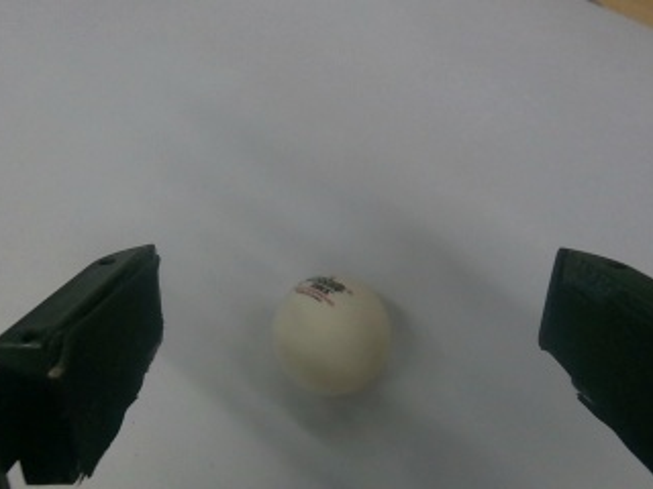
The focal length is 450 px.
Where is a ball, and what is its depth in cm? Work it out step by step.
Location: (333, 337)
Edges: (278, 314), (388, 358)
Apparent size = sqrt((388 - 278)**2 + (358 - 314)**2) = 118 px
Actual size ~ 3.8 cm
Distance from the camera = focal length * actual size / apparent size = 450 * 3.8 / 118 = 14.5 cm
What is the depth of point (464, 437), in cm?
16.1
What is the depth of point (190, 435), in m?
0.159
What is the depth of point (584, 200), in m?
0.200
